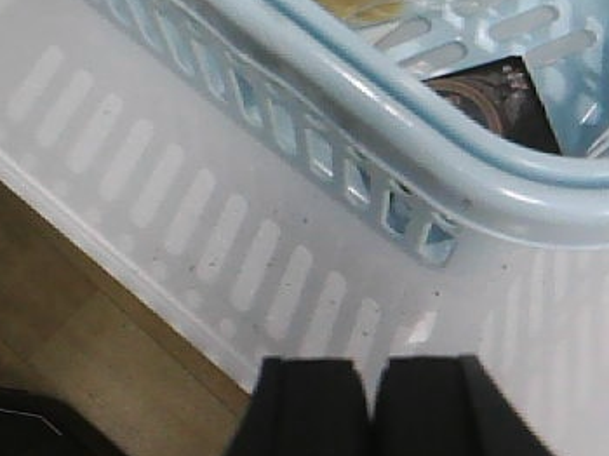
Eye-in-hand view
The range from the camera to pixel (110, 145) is 396 millimeters.
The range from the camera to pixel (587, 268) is 380 millimeters.
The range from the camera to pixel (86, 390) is 1138 millimeters.
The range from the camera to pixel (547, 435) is 358 millimeters.
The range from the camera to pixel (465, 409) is 102 millimeters.
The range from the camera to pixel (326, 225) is 385 millimeters.
